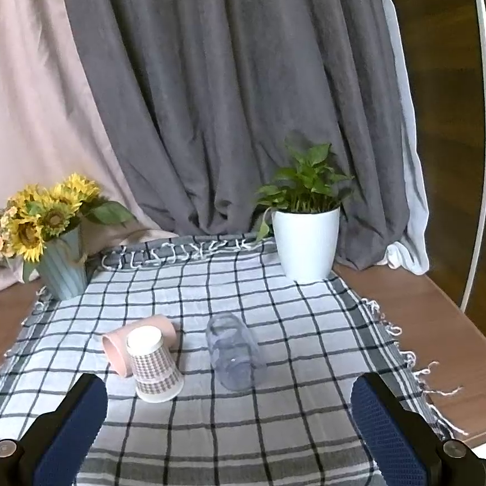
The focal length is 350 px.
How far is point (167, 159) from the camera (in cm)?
73.7
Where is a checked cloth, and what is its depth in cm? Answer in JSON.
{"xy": [278, 453], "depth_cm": 37.1}
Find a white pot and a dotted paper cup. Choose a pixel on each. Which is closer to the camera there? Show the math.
White pot: pixel (306, 237), depth ≈ 64.6 cm
Dotted paper cup: pixel (159, 382), depth ≈ 45.3 cm
Comparison: 45.3 < 64.6
Closer to the camera: dotted paper cup
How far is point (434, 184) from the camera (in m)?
0.590
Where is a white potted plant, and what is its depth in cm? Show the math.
Location: (306, 196)
Opposite edges: (258, 200), (339, 220)
Size in the image = √((339 − 258)² + (220 − 200)²) = 83 px
Actual size ≈ 16.1 cm
Depth = focal length × actual size ÷ size in the image = 350 × 16.1 ÷ 83 = 67.9 cm
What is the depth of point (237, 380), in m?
0.476
